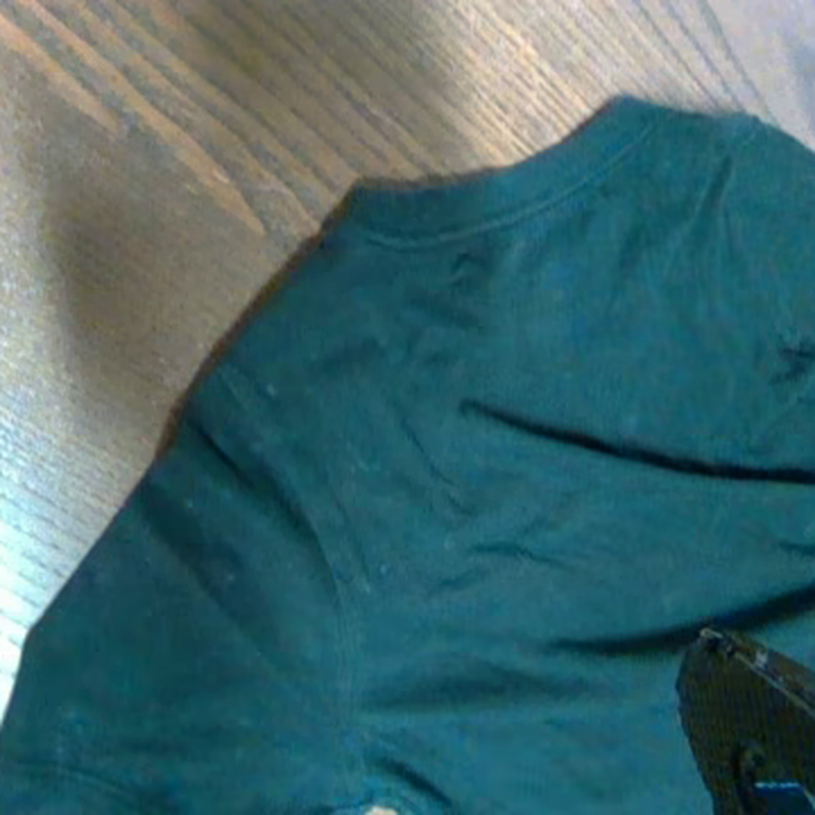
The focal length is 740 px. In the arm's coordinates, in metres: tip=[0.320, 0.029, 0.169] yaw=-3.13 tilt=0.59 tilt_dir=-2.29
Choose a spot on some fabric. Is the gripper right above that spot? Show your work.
Fabric: pixel (542, 453)
Where the gripper would land: (124, 489)
Offset right in the picture ≈ 0.182 m
Offset up in the picture ≈ 0.008 m
Picture right, in the arm's axes = (cos(yaw), sin(yaw)) = (cos(-3.13), sin(-3.13)) = (-1.000, -0.012)
Picture up, in the arm's axes = (-sin(yaw), cos(yaw)) = (0.012, -1.000)
Move = offset right × picture right + offset up × picture up = 0.182 × (-1.000, -0.012) + 0.008 × (0.012, -1.000) = (-0.182, -0.010) m
Target = tip + move = (0.320, 0.029) + (-0.182, -0.010) = (0.138, 0.019) m
Length of the move = √((-0.182)² + (-0.010)²) = 0.182 m
Lined up (within 0.02 m)? 0.182 ≥ 0.02, so no
